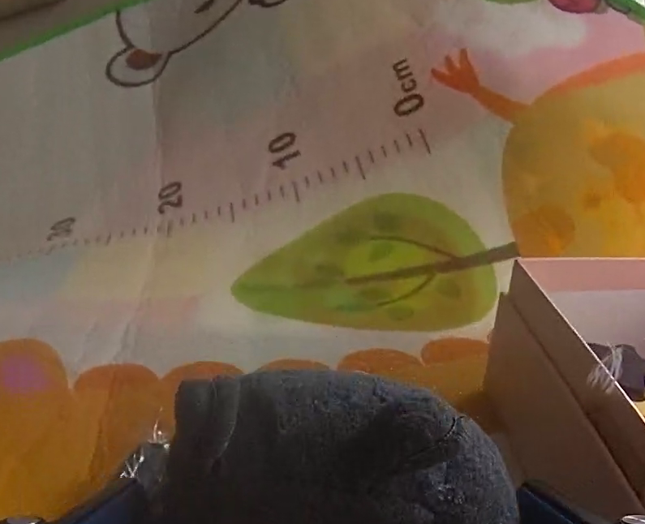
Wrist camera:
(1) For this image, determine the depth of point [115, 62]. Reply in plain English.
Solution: 22.0 inches.
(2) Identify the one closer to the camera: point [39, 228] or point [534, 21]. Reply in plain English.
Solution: Closer: point [534, 21]
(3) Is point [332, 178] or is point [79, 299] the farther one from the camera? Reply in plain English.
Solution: I'd go with point [332, 178].
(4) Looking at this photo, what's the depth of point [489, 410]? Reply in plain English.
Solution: That's 10.0 inches.
